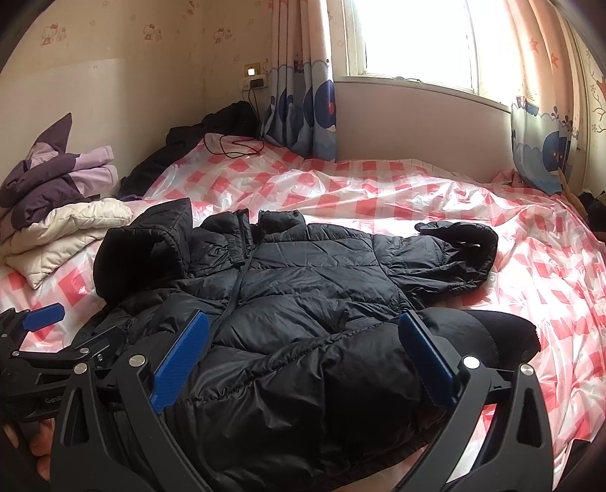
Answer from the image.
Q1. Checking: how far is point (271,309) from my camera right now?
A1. 283 millimetres.

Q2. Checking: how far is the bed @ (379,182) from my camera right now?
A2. 700 millimetres.

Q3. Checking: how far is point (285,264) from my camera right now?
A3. 371 millimetres.

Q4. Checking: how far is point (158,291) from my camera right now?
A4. 280 millimetres.

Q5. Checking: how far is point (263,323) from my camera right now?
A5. 263 millimetres.

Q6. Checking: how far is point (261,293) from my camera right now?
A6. 308 millimetres.

